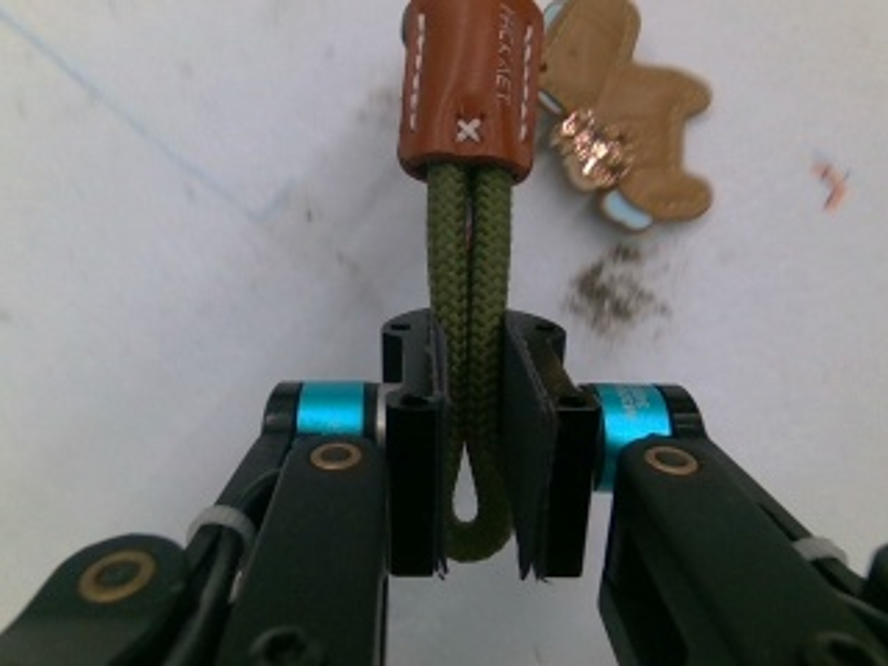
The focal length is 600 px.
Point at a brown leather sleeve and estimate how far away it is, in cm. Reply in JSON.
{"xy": [473, 37], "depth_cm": 9.0}
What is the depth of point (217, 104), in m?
0.155
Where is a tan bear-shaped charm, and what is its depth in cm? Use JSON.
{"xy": [625, 104], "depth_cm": 13.8}
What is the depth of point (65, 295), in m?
0.154
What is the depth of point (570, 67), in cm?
14.1
